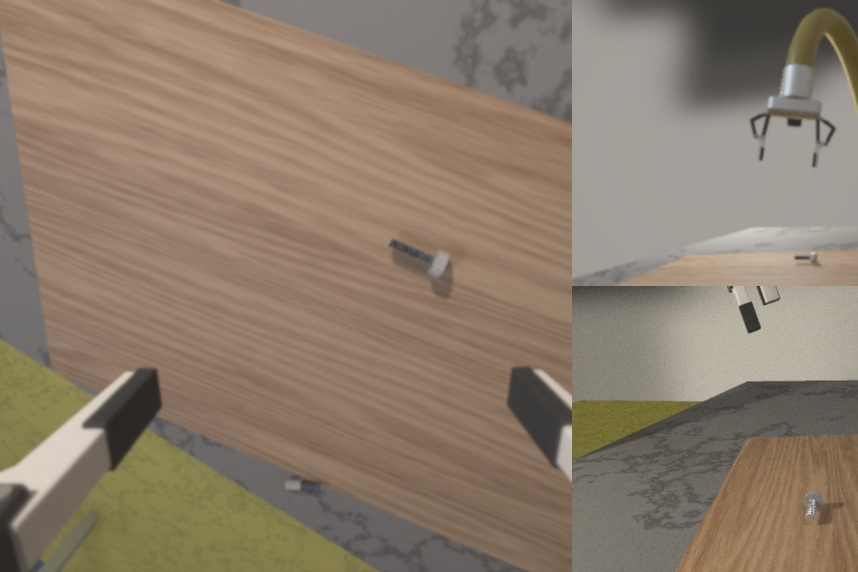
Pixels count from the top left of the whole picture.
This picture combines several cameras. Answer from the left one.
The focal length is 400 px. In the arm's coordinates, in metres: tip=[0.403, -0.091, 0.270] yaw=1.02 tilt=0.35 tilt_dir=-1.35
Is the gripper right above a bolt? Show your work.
Bolt: at (422, 255)
Going straight down, the gripper lands at: (405, 198)
Offset right in the image ≈ 0.017 m
Offset up in the image ≈ -0.037 m
Image right, in the arm's axes = (cos(yaw), sin(yaw)) = (cos(1.02), sin(1.02)) = (0.523, 0.852)
Image up, in the arm's axes = (-sin(yaw), cos(yaw)) = (-0.852, 0.523)
Move = offset right * image right + offset up * image up = 0.017 * (0.523, 0.852) + (-0.037) * (-0.852, 0.523) = (0.040, -0.005) m
Goal = tip + move = (0.403, -0.091) + (0.040, -0.005) = (0.443, -0.096) m
Distance to move = sqrt(0.040^2 + (-0.005)^2) = 0.040 m
Lined up (within 0.02 m)? 0.040 >= 0.02, so no
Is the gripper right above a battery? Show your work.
Battery: at (303, 486)
Going straight down, the gripper lands at: (405, 198)
Offset right in the image ≈ -0.083 m
Offset up in the image ≈ -0.336 m
Image right, in the arm's axes = (cos(yaw), sin(yaw)) = (cos(1.02), sin(1.02)) = (0.523, 0.852)
Image up, in the arm's axes = (-sin(yaw), cos(yaw)) = (-0.852, 0.523)
Move = offset right * image right + offset up * image up = -0.083 * (0.523, 0.852) + (-0.336) * (-0.852, 0.523) = (0.243, -0.246) m
Goal = tip + move = (0.403, -0.091) + (0.243, -0.246) = (0.646, -0.337) m
Distance to move = sqrt(0.243^2 + (-0.246)^2) = 0.346 m
Lined up (within 0.02 m)? 0.346 >= 0.02, so no
